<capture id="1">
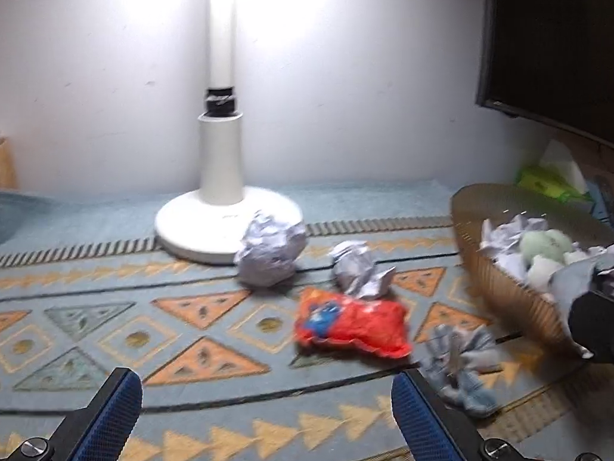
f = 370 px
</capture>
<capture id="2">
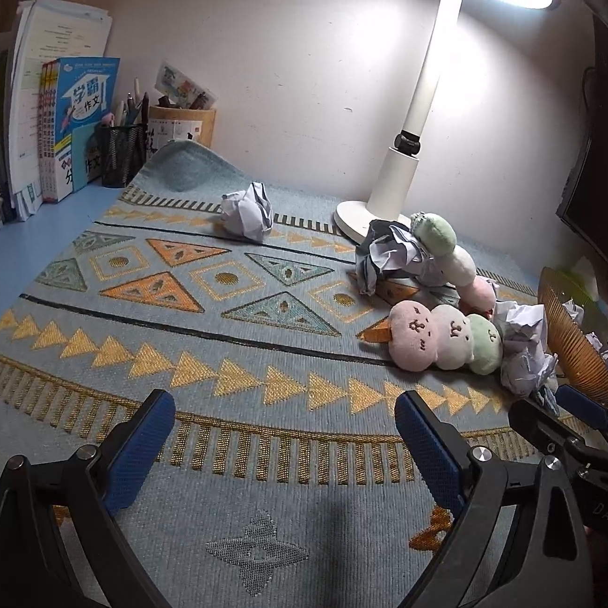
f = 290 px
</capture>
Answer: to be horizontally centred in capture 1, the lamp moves right.
